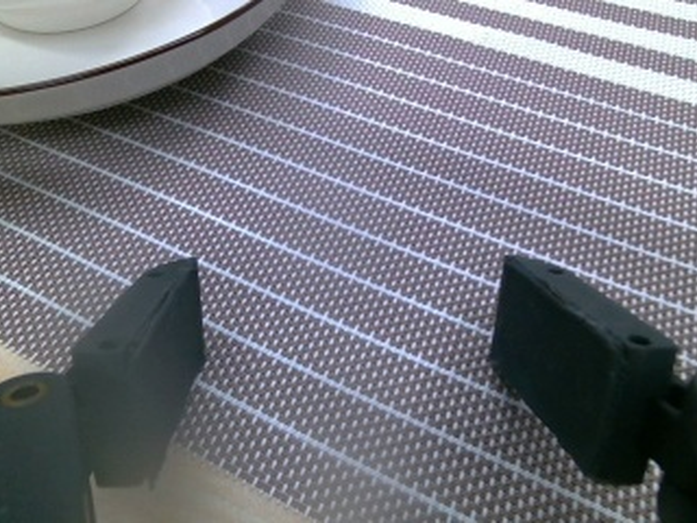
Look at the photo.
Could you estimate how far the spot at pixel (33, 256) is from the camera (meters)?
It's about 0.114 m away.
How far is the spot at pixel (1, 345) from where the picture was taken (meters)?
Depth: 0.102 m.
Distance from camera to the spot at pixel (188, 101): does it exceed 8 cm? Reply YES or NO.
YES
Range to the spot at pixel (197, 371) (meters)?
The camera is 0.098 m from the spot at pixel (197, 371).
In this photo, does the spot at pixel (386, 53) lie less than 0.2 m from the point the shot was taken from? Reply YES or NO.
YES
